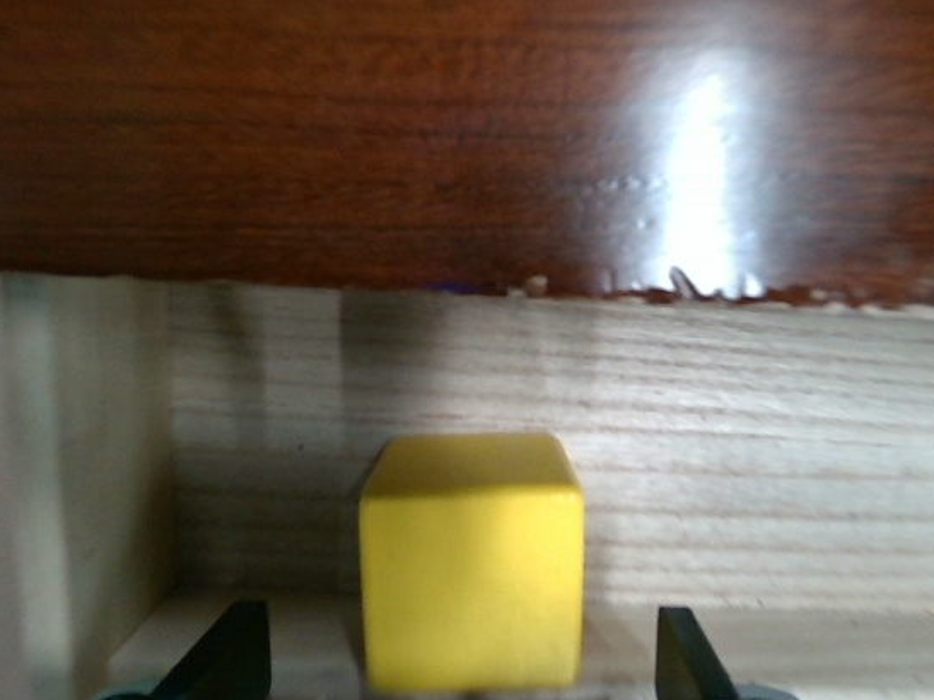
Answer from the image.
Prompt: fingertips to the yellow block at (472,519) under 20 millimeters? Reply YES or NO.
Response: NO

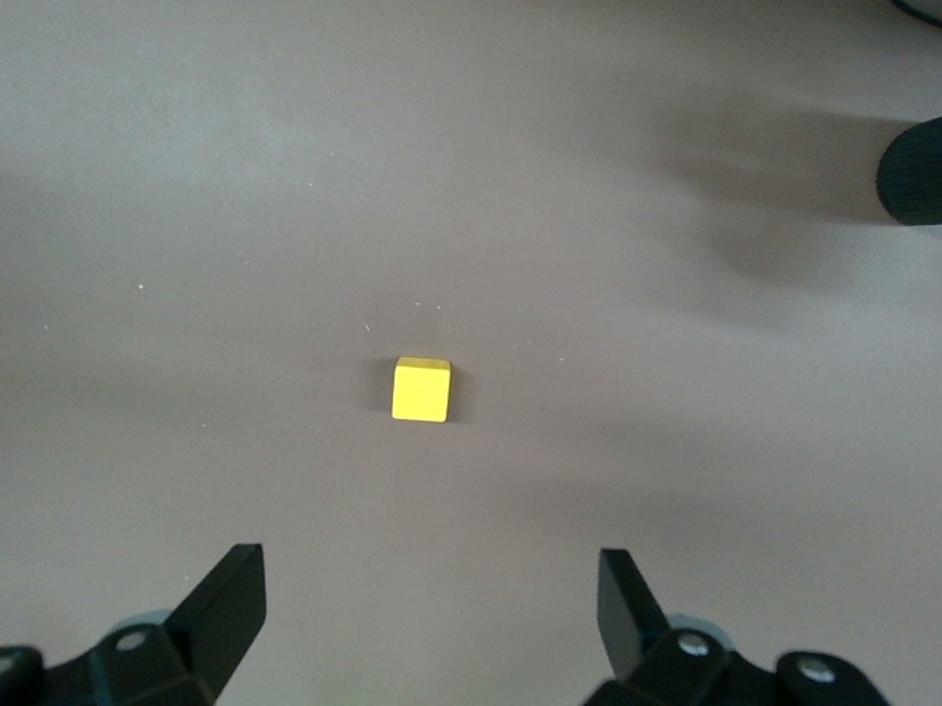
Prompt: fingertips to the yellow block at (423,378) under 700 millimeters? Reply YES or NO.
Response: YES

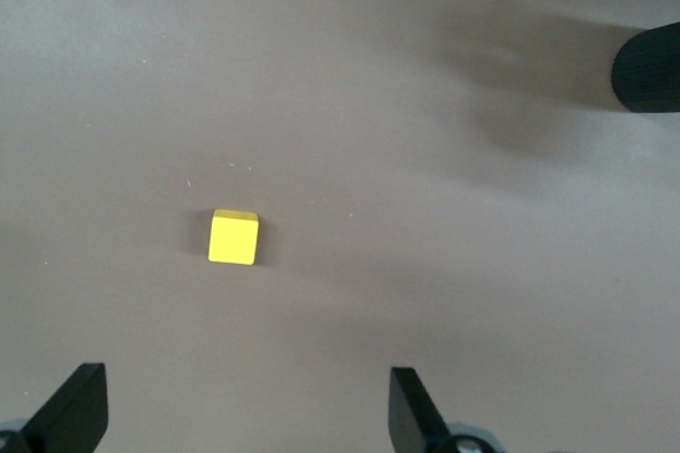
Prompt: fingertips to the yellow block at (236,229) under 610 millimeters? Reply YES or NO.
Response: YES

